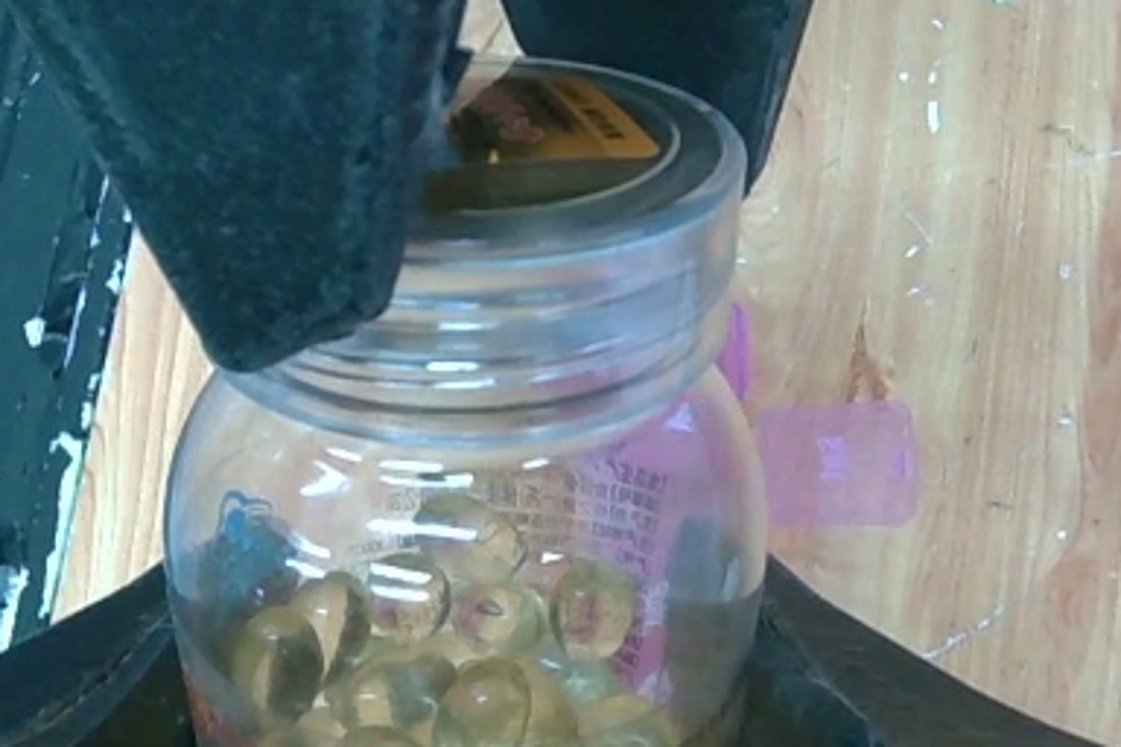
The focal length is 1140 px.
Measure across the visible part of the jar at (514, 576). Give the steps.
Actual size ~ 4.7 cm
Opposite edges: (170, 576), (760, 576)
Size in the image = 760 - 170 = 590 px
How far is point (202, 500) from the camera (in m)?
0.086
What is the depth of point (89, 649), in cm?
9.5
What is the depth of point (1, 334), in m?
0.311
